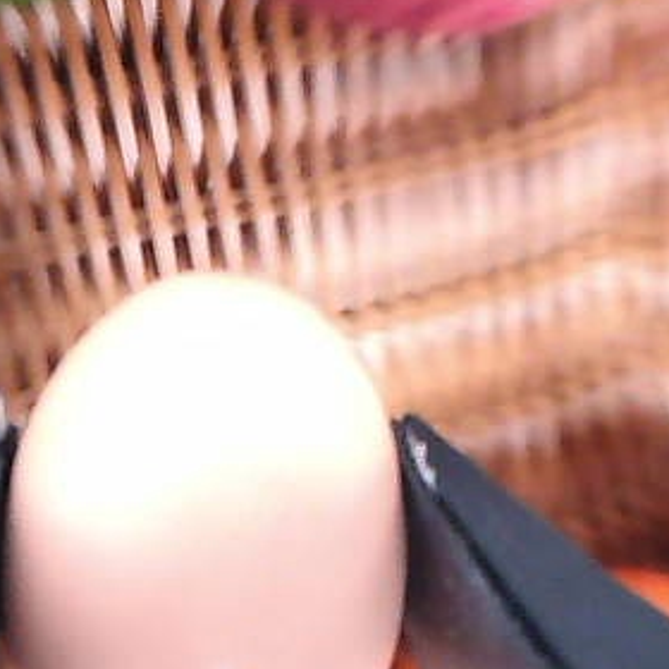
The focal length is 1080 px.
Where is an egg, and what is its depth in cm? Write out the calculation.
Location: (206, 519)
Edge pixels: (10, 522), (402, 522)
Size in pixels = 402 - 10 = 392 px
Physical size ≈ 4.0 cm
Depth = focal length · physical size / size in pixels = 1080 · 4.0 / 392 = 11.0 cm
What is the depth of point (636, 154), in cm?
17.7
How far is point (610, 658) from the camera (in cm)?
7.8
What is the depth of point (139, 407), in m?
0.107
